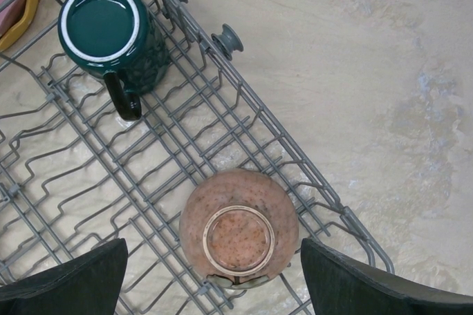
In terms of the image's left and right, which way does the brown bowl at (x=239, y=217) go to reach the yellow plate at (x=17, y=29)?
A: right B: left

B: left

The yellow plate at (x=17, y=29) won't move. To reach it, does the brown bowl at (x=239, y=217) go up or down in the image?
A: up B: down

A: up

